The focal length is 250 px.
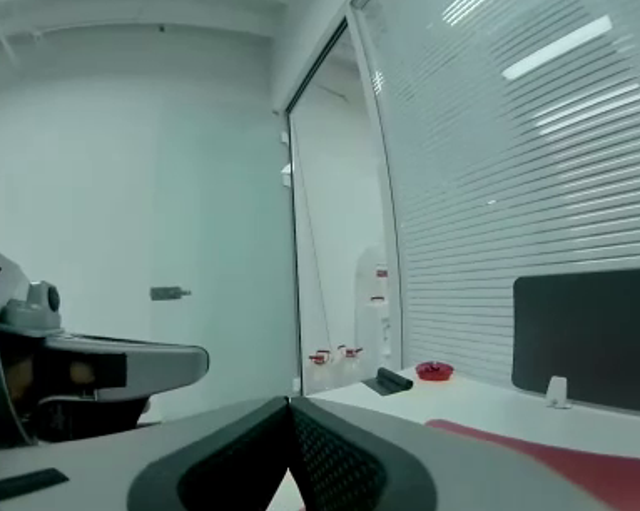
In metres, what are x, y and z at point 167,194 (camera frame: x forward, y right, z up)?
(1.406, -0.948, 0.399)

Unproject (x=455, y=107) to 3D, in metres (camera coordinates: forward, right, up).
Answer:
(0.644, 0.396, 0.429)

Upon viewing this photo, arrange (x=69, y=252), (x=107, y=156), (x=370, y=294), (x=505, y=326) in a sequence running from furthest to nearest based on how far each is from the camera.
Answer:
(x=370, y=294)
(x=107, y=156)
(x=69, y=252)
(x=505, y=326)

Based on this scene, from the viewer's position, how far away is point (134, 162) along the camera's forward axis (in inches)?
52.16

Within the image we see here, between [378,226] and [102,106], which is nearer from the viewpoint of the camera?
[102,106]

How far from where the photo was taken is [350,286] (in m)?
2.17

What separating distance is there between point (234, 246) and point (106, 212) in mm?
850

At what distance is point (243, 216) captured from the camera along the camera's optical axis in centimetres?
161.8

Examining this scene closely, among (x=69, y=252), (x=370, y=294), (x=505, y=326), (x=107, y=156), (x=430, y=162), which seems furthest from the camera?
(x=370, y=294)

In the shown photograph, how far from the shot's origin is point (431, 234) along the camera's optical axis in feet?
2.42

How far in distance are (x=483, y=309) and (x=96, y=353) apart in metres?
0.72

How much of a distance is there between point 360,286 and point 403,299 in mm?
1370

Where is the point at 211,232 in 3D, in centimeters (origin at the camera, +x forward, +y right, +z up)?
(151.0, -68.7, 15.0)

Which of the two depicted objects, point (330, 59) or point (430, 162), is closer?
point (430, 162)

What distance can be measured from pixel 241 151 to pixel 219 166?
0.653 feet

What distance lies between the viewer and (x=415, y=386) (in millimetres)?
571

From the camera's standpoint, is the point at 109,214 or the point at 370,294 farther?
the point at 370,294

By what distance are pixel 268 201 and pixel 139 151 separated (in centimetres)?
93.2

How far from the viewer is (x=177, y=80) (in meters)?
1.50

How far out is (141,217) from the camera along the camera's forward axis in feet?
4.33

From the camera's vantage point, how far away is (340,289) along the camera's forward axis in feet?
6.98

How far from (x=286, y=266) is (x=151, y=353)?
5.278 feet

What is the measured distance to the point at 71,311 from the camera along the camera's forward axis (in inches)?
42.37
